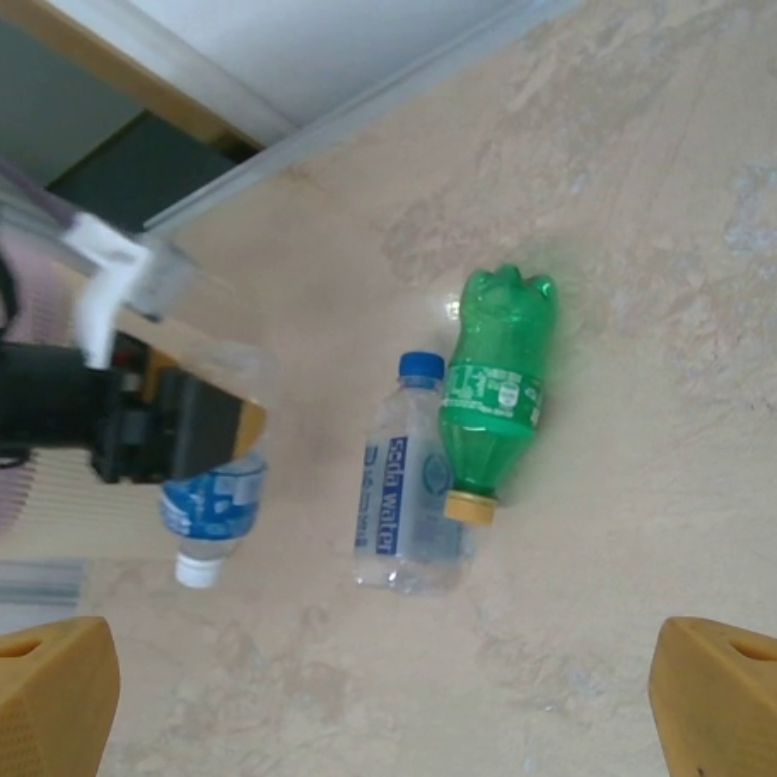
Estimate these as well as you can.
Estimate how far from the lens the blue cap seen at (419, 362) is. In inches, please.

The blue cap seen at (419, 362) sits about 18.2in away.

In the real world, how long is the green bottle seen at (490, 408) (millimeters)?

My estimate is 163mm.

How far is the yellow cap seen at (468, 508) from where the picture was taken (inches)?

Somewhere near 16.0in.

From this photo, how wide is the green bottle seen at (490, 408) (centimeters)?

5.9cm

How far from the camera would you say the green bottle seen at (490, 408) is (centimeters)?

It's roughly 40.0cm from the lens.

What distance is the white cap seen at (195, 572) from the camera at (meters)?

I'd estimate 0.442m.

